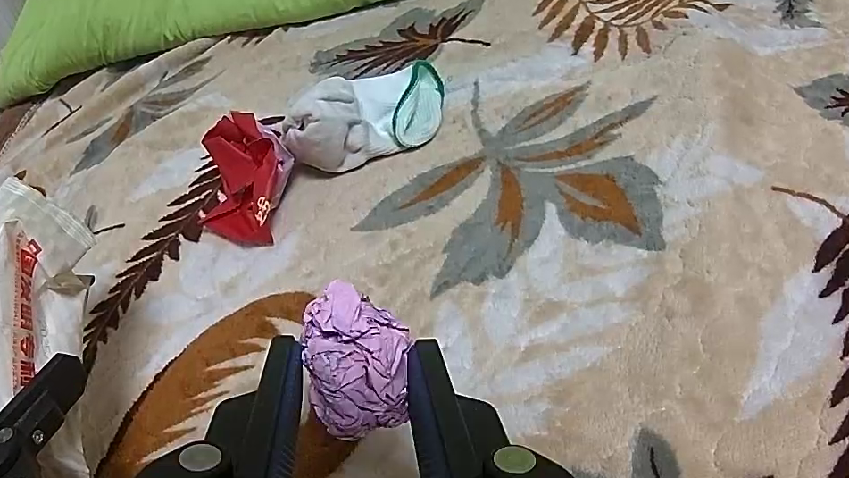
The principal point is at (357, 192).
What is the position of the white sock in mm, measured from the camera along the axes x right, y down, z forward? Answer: [-5, -49, 305]
